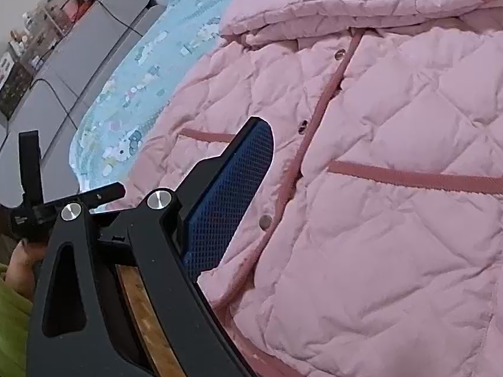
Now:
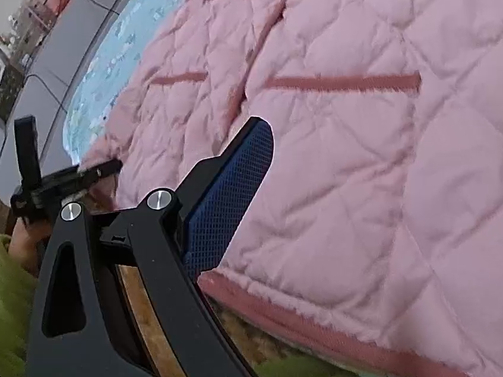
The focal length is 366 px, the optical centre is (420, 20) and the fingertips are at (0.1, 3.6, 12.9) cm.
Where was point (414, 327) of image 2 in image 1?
out of view
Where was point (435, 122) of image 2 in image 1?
out of view
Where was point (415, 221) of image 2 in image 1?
out of view
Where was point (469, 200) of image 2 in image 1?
out of view
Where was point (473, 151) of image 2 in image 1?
out of view
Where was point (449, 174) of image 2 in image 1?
out of view
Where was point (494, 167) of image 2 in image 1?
out of view
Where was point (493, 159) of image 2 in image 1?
out of view
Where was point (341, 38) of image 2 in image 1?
[417, 128]
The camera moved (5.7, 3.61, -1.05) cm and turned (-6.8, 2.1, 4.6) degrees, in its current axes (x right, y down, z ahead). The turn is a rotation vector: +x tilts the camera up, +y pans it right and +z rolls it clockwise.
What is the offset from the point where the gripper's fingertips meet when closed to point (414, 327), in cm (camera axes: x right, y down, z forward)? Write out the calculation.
Same point in image 1: out of view, so can't triangulate
Depth by eye: about 13.2 cm
Right of the camera: about -0.3 cm
Down from the camera: about 15.1 cm
Offset = (right, down, depth) - fingertips = (-0.3, 15.1, 13.2) - (0.1, 3.6, 12.9) = (-0.4, 11.5, 0.3) cm
Between the fingers? no
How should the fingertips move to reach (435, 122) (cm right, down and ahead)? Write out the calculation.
Same point in image 1: out of view, so can't triangulate
Depth by eye: about 21.1 cm
Right of the camera: about 0.9 cm
Down from the camera: about 6.1 cm
Offset = (right, down, depth) - fingertips = (0.9, 6.1, 21.1) - (0.1, 3.6, 12.9) = (0.8, 2.5, 8.2) cm
Between the fingers? no
